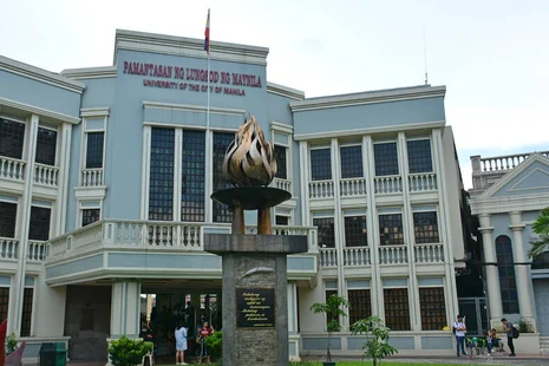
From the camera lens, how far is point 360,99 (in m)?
26.9

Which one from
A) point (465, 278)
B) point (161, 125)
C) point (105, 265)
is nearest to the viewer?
point (105, 265)

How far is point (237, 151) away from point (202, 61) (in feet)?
41.8

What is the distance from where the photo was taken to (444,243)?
25233mm

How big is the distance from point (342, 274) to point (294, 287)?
15.1 feet

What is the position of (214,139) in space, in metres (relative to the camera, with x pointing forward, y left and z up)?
(24.85, 2.67, 1.91)

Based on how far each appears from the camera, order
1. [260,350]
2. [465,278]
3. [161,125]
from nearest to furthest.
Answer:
[260,350] → [161,125] → [465,278]

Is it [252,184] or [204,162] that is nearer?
[252,184]

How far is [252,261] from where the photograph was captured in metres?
13.0

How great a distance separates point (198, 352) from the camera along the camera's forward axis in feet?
68.0

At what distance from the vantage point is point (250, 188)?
13177 millimetres

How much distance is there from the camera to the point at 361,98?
26.9m

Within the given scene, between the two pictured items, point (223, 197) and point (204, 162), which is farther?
point (204, 162)

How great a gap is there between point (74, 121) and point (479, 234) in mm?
19622

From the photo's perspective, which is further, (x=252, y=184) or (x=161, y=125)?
(x=161, y=125)

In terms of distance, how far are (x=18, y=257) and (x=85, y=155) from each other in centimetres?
510

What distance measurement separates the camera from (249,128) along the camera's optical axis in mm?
13870

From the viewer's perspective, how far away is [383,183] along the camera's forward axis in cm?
2665

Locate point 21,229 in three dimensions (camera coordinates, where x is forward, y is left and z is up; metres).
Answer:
(22.45, 10.22, -1.89)

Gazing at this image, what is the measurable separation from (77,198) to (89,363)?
22.0 ft

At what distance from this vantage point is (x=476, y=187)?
29.1 meters

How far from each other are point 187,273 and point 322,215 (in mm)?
9424

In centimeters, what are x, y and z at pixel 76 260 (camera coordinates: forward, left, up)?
(2011, 717, -280)
